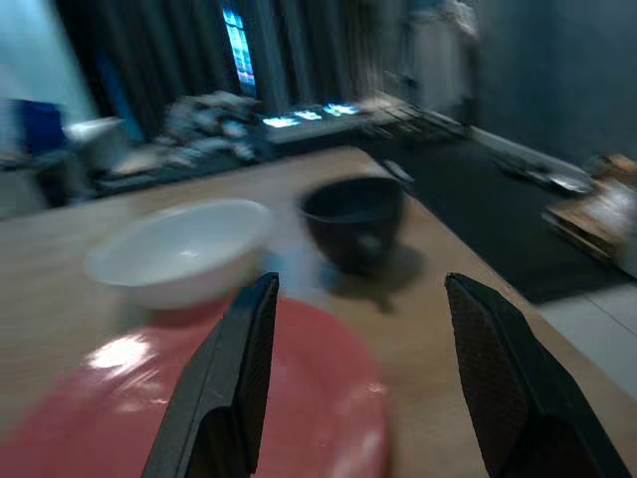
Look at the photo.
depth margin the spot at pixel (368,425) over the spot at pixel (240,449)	110 mm
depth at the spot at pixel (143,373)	252 mm
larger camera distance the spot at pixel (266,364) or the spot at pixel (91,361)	the spot at pixel (91,361)
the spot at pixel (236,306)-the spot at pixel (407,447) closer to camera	the spot at pixel (236,306)
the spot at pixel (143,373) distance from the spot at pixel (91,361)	42 mm
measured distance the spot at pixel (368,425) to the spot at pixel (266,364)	114 mm
